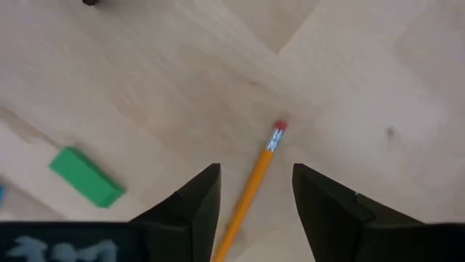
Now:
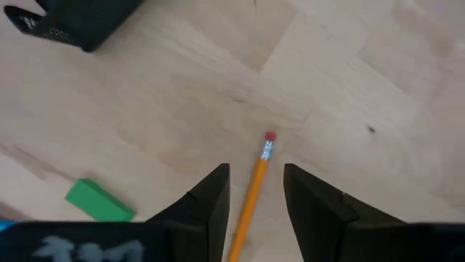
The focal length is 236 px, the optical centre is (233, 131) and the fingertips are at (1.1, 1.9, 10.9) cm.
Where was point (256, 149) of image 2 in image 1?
[263, 138]
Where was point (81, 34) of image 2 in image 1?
out of view
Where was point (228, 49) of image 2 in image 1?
[248, 23]
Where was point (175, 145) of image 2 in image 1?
[175, 123]
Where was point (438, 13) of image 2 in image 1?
out of view
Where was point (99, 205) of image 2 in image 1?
[85, 177]
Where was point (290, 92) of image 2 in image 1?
[308, 80]
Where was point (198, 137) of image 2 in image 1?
[201, 118]
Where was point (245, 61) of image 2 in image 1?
[264, 40]
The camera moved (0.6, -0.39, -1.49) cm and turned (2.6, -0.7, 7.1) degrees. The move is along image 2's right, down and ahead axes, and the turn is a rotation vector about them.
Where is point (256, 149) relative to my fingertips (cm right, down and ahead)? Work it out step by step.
In image 1: (263, 138)
Lens distortion: small
Corrected for the turn = (263, 138) rotated by (-2.6, 0.7, -7.1) degrees = (267, 145)
Disparity in x = 267 - 256 = 11 px
Pixels from centre = 267 - 233 = 34 px
Depth = (focal length * move right - pixels from centre * move ahead) / disparity = (236 * 0.6 - 34 * (-1.49)) / 11 = (141.6 - (-50.66)) / 11 = 192.26 / 11 = 17.5 cm
Right of the camera = (x - centre x) * depth / focal length = (256 - 233) * 17.5 / 236 = 1.7 cm
Down from the camera = (y - centre y) * depth / focal length = (149 - 131) * 17.5 / 236 = 1.3 cm
From the fingertips = (right, down, depth) - fingertips = (1.7, 1.3, 17.5) - (1.1, 1.9, 10.9) = (0.6, -0.6, 6.6) cm
Would closing now pinch that exact spot? no
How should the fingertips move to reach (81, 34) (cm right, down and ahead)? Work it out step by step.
In image 1: out of view, so can't triangulate
Estimated depth ~ 14.3 cm
Right of the camera ~ -9.4 cm
Down from the camera ~ -6.0 cm
From the fingertips = (right, down, depth) - fingertips = (-9.4, -6.0, 14.3) - (1.1, 1.9, 10.9) = (-10.5, -7.9, 3.4) cm
Would closing now pinch that exact spot? no
